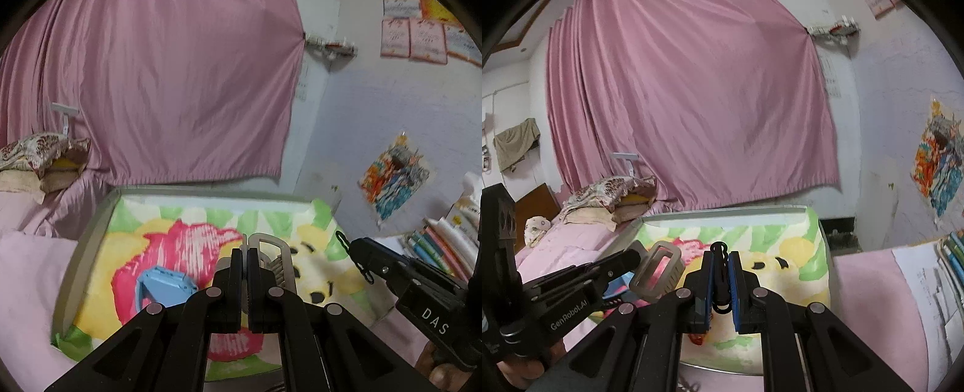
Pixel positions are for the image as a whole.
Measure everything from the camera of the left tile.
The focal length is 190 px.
How far into the scene is the grey tray at <86, 241>, counting from the camera? 16.1 centimeters.
distance the pink curtain at <165, 89> and the grey tray at <86, 241> 97.5 centimeters.
If you measured from the camera, would the pink curtain at <165, 89> or the surface at <230, 284> be closer? The surface at <230, 284>.
Is the blue watch at <165, 285> nearer to the point the photo was taken from than the surface at <230, 203>? Yes or no? Yes.
What distance separates the surface at <184, 122> from the camera? 99.3 centimeters.
camera to the surface at <254, 134> distance pls 109.6 centimeters.
Please report how much more distance separates the camera from the surface at <97, 103> than from the surface at <216, 224>. 47.1 centimeters.
Checking: how far is the surface at <139, 218> from my camera right now? 24.8 centimeters.
